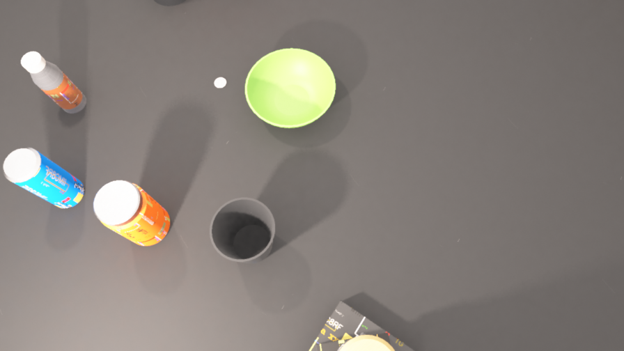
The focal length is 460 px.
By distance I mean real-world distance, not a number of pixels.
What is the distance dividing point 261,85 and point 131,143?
0.246 meters

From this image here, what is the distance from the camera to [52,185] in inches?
27.02

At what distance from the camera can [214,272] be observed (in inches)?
28.31

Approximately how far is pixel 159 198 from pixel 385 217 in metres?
0.370

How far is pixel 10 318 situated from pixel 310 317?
45.4 cm

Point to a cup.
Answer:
(243,230)

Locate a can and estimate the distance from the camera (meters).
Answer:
[42,177], 0.661 meters

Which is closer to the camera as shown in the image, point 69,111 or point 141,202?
point 141,202

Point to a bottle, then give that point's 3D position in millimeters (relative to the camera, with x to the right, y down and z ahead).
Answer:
(53, 83), at (-413, -148, 743)

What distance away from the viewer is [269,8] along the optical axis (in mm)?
895

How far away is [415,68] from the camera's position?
2.752 ft

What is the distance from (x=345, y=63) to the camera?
0.846m

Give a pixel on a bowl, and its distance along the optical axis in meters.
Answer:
[290, 88], 0.827 meters

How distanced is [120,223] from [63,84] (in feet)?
0.975

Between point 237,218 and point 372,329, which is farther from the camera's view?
point 237,218

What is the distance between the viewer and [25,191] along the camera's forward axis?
0.775m

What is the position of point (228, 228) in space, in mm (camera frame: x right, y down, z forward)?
(-127, 81, 703)

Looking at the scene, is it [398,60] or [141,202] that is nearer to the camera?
[141,202]

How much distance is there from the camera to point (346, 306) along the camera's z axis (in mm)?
668

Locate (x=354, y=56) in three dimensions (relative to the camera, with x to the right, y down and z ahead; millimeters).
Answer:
(77, -217, 851)

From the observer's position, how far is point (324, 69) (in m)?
0.799
